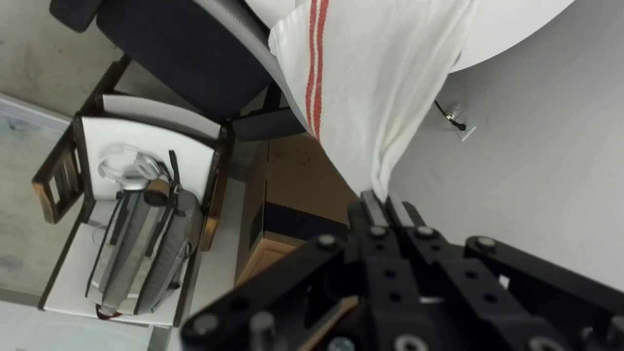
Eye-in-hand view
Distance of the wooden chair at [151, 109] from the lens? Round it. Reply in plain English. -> That's 1.3 m.
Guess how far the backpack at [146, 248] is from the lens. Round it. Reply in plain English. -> Estimated at 1.3 m.
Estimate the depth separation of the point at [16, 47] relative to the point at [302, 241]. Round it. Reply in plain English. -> My estimate is 0.3 m.
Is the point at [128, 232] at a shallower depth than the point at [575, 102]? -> no
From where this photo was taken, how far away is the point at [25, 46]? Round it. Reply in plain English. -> I'd say 1.7 m.
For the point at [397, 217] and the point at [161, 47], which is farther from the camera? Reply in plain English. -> The point at [161, 47] is the farther one.
